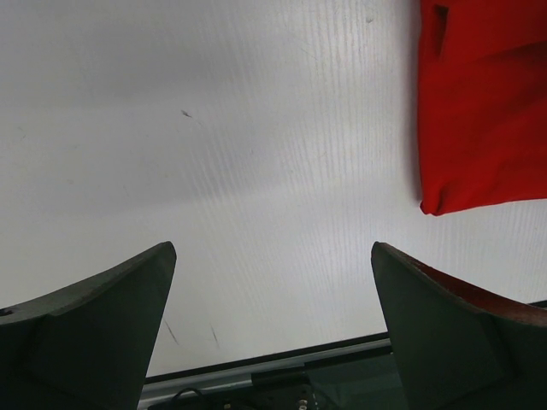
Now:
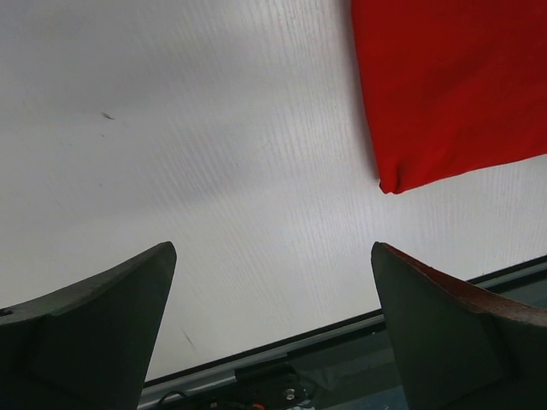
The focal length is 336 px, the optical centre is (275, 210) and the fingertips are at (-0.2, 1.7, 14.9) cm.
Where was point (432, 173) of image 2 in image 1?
[473, 199]
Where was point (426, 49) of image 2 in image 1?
[482, 84]
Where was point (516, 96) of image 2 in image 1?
out of view
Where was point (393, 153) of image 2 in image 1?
[439, 175]
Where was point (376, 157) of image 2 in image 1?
[421, 179]
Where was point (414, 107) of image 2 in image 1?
[465, 135]
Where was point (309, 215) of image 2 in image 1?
[350, 227]
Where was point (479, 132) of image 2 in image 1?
[522, 166]
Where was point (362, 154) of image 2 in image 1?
[408, 175]
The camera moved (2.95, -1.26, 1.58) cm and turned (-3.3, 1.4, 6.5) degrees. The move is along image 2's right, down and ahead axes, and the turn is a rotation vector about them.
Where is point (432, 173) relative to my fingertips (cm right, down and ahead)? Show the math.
Match in image 1: (473, 199)
Lens distortion: small
Corrected for the turn = (473, 199) rotated by (3.3, -1.4, -6.5) degrees = (460, 158)
Shift in x = 460 - 432 = 28 px
Pixels from centre = 460 - 275 = 185 px
Depth = (focal length * move right - pixels from centre * move ahead) / shift = (336 * 2.95 - 185 * 1.58) / 28 = (991.2 - 292.3) / 28 = 698.9 / 28 = 25.0 cm
Right of the camera = (x - centre x) * depth / focal length = (432 - 275) * 25.0 / 336 = 11.7 cm
Down from the camera = (y - centre y) * depth / focal length = (173 - 210) * 25.0 / 336 = -2.8 cm
From the fingertips = (right, down, depth) - fingertips = (11.7, -2.8, 25.0) - (-0.2, 1.7, 14.9) = (11.9, -4.5, 10.1) cm
Would closing now pinch that exact spot? no
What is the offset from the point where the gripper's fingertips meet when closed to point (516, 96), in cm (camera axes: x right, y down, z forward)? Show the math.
Match in image 1: out of view, so can't triangulate
Estimated depth ~ 22.3 cm
Right of the camera ~ 16.2 cm
Down from the camera ~ -7.6 cm
From the fingertips = (right, down, depth) - fingertips = (16.2, -7.6, 22.3) - (-0.2, 1.7, 14.9) = (16.4, -9.3, 7.4) cm
Would closing now pinch that exact spot? no
